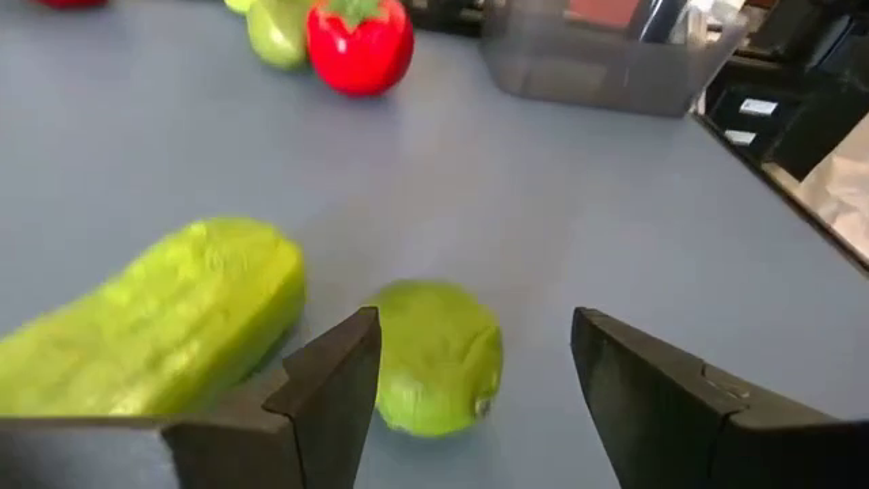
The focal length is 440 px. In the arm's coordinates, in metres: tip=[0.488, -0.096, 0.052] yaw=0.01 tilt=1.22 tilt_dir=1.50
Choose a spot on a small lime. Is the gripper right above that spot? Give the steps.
Small lime: at (435, 356)
Going straight down, the gripper lands at: (459, 374)
Gap right in the picture ≈ -0.007 m
Gap up in the picture ≈ 0.005 m
Picture right, in the arm's axes = (cos(yaw), sin(yaw)) = (cos(0.01), sin(0.01)) = (1.000, 0.010)
Picture up, in the arm's axes = (-sin(yaw), cos(yaw)) = (-0.010, 1.000)
Move = gap right · picture right + gap up · picture up = -0.007 · (1.000, 0.010) + 0.005 · (-0.010, 1.000) = (-0.007, 0.005) m
Target = tip + move = (0.488, -0.096) + (-0.007, 0.005) = (0.481, -0.091) m
Distance to move = √((-0.007)² + 0.005²) = 0.009 m
Lined up (within 0.02 m)? 0.009 < 0.02, so yes
